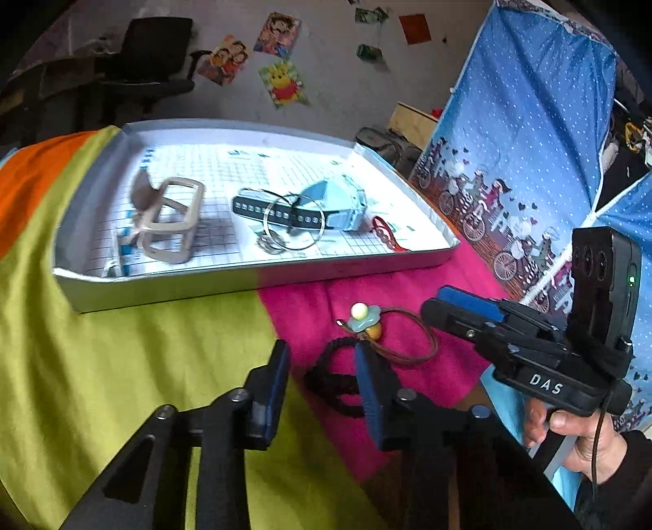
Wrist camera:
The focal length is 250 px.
ok so the surface at (x=144, y=143) and the surface at (x=338, y=352), which one is further away from the camera in this shot Answer: surface at (x=144, y=143)
please estimate depth for the surface at (x=293, y=325)
Give it in centimetres. Answer: 15.0
Depth of the surface at (x=245, y=456) from the viewer, in centimetres? Answer: 9.3
What's the camera depth reading for the surface at (x=171, y=411), in centimetres? Answer: 6.5
i need the depth for the surface at (x=486, y=383)
Give it in centimetres. Answer: 17.6
In this picture, how far from the camera is the surface at (x=126, y=415), in centimetres? Answer: 7.8
I'd like to know the distance between the surface at (x=293, y=325) and the surface at (x=126, y=415). Give it in centimetres. Answer: 10.9
